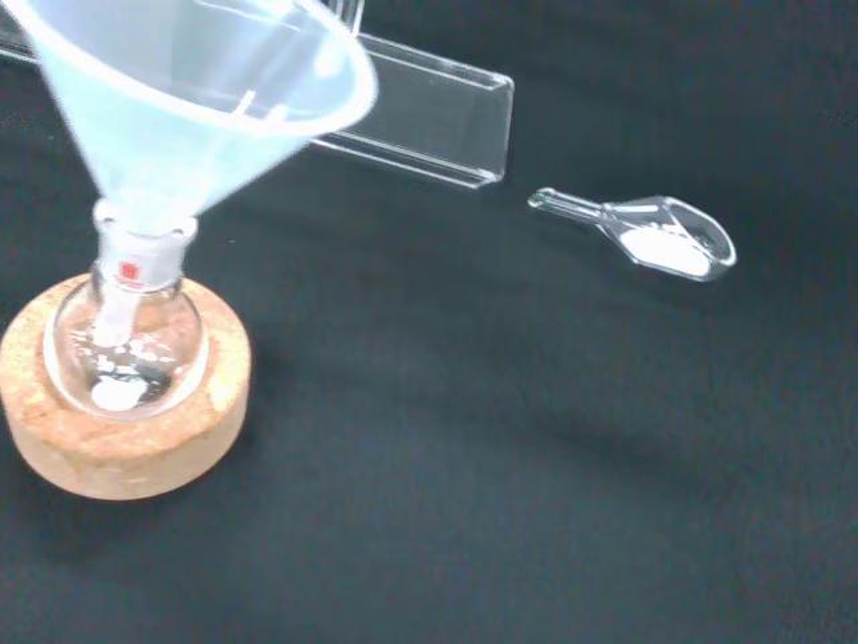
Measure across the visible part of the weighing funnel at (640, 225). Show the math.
True span ~ 10.6 cm
Edges: (537, 191), (736, 258)
Span in the image = sqrt((736 - 537)**2 + (258 - 191)**2) = 210 px
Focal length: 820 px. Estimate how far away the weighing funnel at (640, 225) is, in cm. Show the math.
Distance = focal length * true span / span in the image = 820 * 10.6 / 210 = 41.4 cm
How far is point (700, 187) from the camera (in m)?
0.473
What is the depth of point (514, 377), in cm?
35.0
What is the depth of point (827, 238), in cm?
47.4
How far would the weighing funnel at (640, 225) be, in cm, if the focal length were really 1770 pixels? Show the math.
Distance = focal length * true span / span in the image = 1770 * 10.6 / 210 = 89.3 cm
